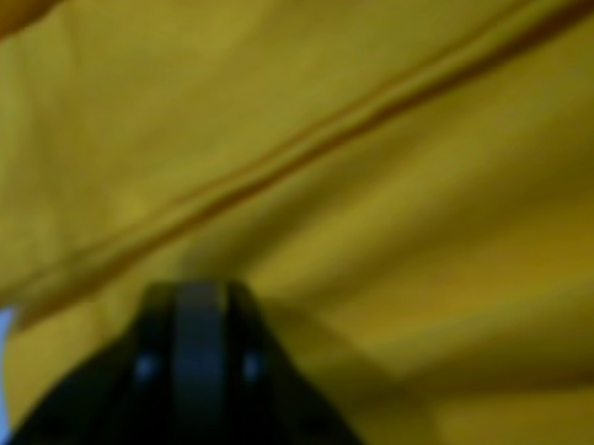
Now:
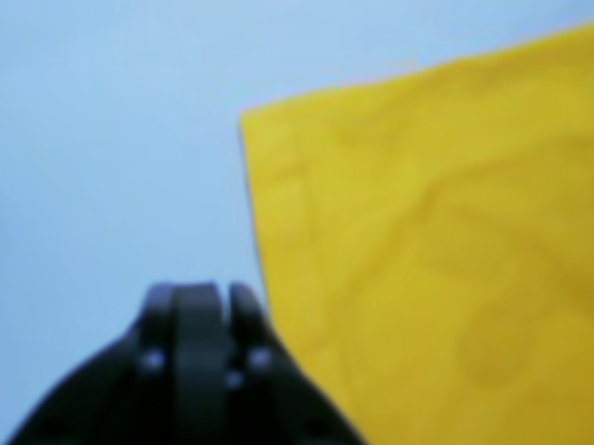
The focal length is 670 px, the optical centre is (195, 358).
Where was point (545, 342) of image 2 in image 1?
out of view
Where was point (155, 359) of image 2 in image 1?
on the gripper
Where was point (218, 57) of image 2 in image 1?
out of view
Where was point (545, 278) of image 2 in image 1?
out of view
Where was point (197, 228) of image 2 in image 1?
out of view
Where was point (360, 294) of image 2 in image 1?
out of view
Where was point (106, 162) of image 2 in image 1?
out of view
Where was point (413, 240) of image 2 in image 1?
out of view
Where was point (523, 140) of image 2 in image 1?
out of view
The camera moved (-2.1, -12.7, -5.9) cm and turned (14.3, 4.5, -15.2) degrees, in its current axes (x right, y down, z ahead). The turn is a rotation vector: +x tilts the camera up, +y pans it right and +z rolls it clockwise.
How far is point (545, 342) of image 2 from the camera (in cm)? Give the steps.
In image 1: out of view, so can't triangulate
Estimated depth ≈ 19.8 cm
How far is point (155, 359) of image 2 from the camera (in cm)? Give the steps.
In image 1: it moves with the camera, so can't triangulate
Estimated depth ≈ 10.2 cm
